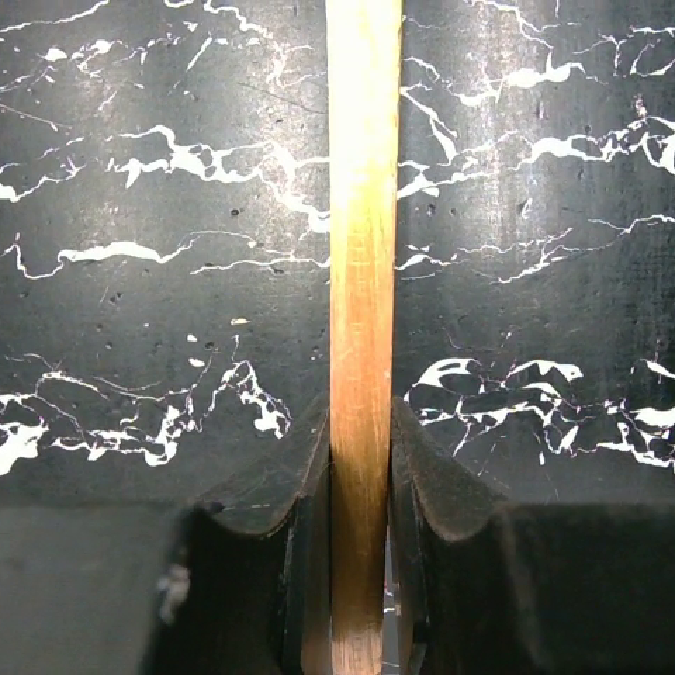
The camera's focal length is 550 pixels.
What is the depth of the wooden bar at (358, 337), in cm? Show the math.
Physical span: about 1.1 cm
Edge pixels: (331, 337), (391, 337)
Span in the image = 391 - 331 = 60 px
Depth = focal length * physical span / span in the image = 550 * 1.1 / 60 = 10.1 cm
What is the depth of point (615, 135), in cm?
25.5
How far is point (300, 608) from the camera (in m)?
0.062
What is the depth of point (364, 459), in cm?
10.9
